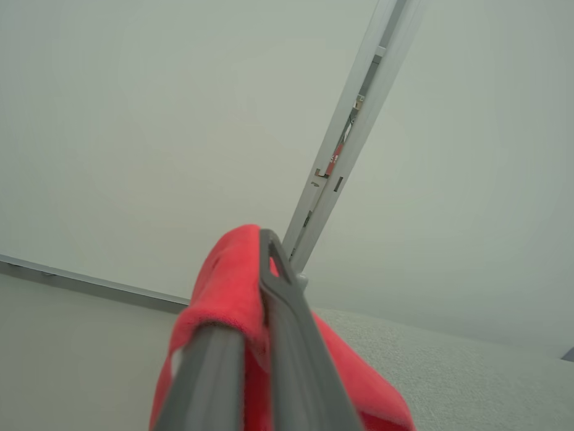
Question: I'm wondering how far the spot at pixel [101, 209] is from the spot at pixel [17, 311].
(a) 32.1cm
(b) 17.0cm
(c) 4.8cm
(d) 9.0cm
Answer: (a) 32.1cm

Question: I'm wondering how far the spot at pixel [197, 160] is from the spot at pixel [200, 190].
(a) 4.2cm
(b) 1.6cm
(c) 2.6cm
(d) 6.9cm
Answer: (d) 6.9cm

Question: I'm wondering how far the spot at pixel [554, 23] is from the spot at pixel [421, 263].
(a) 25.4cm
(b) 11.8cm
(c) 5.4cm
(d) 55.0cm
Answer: (d) 55.0cm

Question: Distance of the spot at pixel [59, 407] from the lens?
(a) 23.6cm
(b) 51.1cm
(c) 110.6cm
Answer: (b) 51.1cm

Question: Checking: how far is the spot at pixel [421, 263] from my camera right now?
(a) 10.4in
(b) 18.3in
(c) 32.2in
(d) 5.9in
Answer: (c) 32.2in

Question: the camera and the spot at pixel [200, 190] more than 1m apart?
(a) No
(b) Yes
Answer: (a) No

